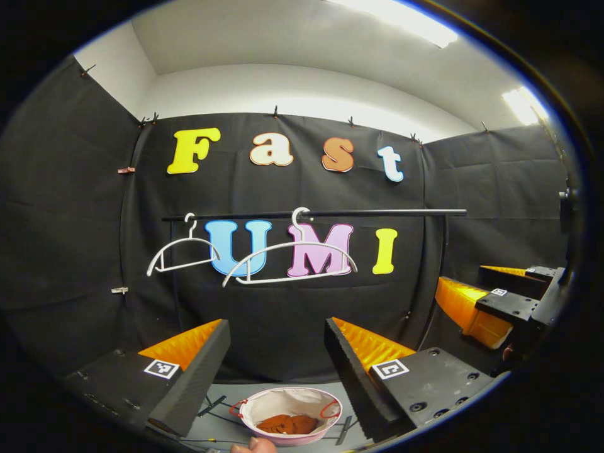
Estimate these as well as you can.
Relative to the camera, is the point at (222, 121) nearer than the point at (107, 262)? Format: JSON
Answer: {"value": false}
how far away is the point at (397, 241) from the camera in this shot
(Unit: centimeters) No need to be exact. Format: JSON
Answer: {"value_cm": 112}
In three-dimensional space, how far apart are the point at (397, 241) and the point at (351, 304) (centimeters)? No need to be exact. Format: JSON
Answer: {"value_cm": 50}
